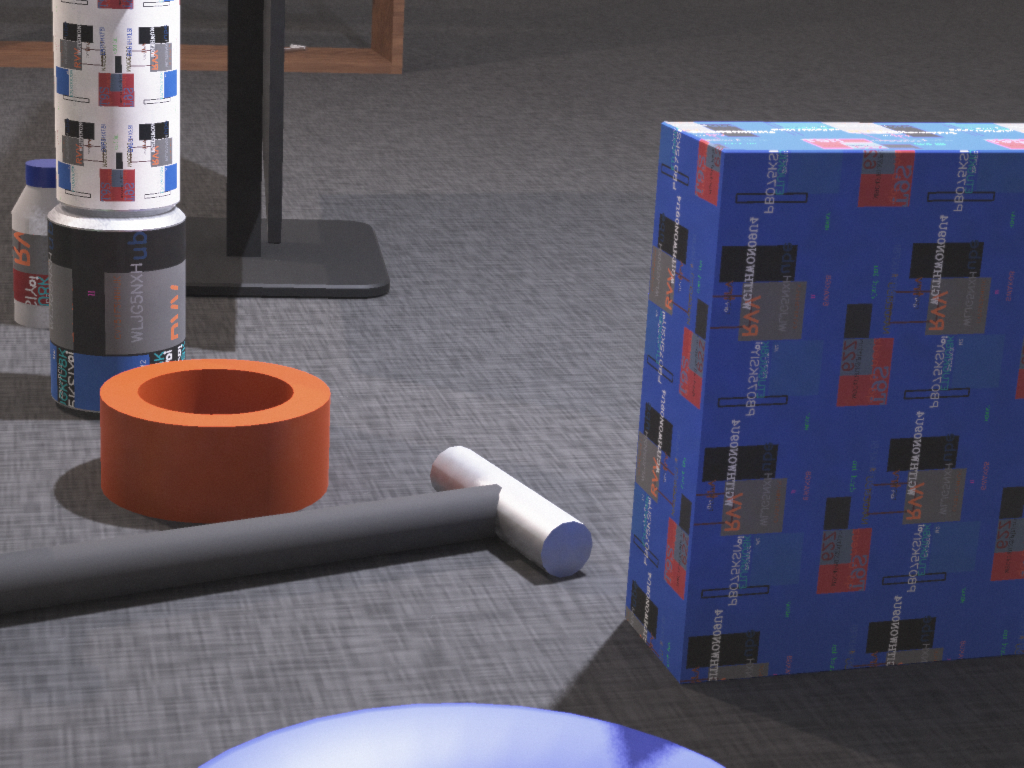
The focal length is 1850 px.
Q1. Estimate how far from the lens the monitor @ column 306, row 243 is.
A1. Approx. 140.4 cm.

Q2. So how far away from us is the can @ column 112, row 299 in this picture?
A2. Approx. 98.9 cm.

Q3. Please report the distance between the lens and the point at column 948, row 429.
A3. Approx. 73.1 cm.

Q4. Okay, the point at column 695, row 512 versus the point at column 62, row 62: which one's closer to the camera?
A4. The point at column 695, row 512.

Q5. How far off is the point at column 501, row 673 from whoever took this picture?
A5. Approx. 73.3 cm.

Q6. Camera distance of the point at column 195, row 565?
A6. Approx. 78.6 cm.

